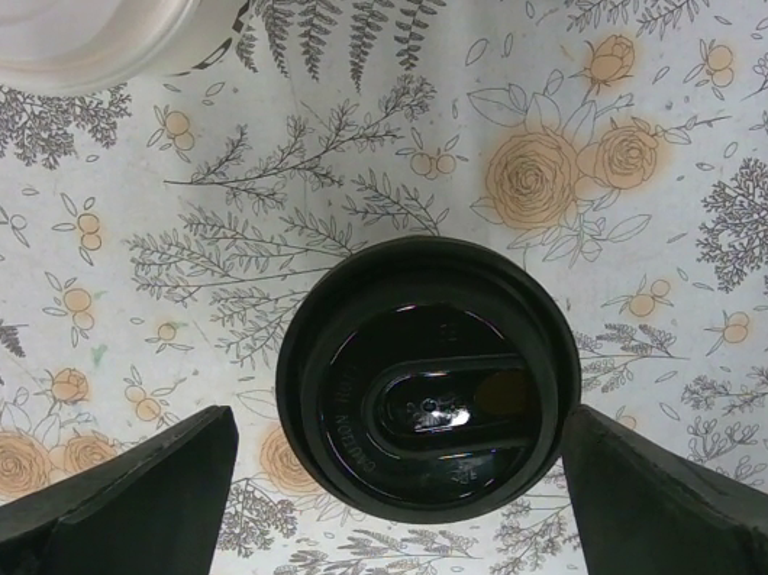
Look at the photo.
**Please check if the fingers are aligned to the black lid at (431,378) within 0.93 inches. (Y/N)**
Y

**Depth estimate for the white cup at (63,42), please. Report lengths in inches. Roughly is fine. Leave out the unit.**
6

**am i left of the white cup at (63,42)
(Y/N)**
N

